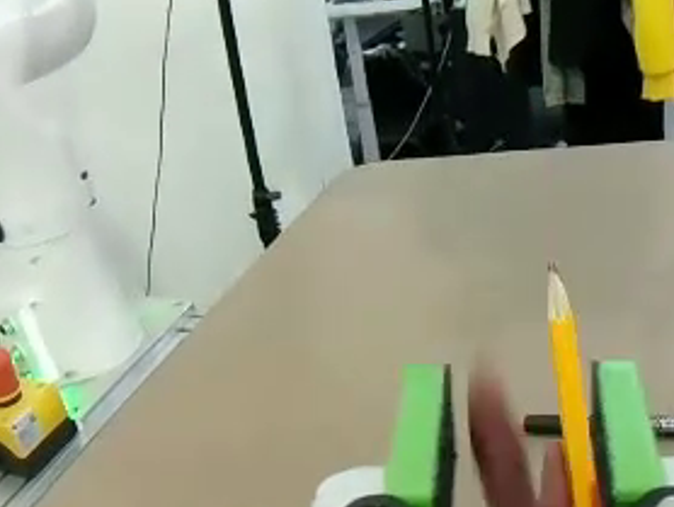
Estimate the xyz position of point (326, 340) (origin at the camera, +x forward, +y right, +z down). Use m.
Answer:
(0.592, -0.008, 0.059)

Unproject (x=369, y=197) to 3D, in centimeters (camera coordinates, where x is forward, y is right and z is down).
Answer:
(82.6, 3.0, -5.2)

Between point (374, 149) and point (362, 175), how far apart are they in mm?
2417

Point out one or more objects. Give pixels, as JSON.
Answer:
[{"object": "orange-yellow pencil", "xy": [570, 418]}, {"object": "brownish-red pen", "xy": [510, 500]}]

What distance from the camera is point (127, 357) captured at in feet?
2.929

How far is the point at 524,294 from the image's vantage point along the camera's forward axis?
59.0cm

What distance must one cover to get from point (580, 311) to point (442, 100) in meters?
2.780

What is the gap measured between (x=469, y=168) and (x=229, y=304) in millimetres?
302

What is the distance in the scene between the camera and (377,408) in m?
0.504

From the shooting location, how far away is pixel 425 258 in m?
0.680

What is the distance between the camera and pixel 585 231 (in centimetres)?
66.1

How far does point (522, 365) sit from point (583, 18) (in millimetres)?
1362

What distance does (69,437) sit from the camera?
79.1 cm

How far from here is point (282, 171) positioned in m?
1.888

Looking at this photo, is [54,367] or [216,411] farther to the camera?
[54,367]

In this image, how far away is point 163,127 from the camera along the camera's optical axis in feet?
6.056

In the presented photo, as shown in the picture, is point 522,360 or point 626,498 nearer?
point 626,498

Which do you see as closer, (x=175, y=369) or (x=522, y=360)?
(x=522, y=360)
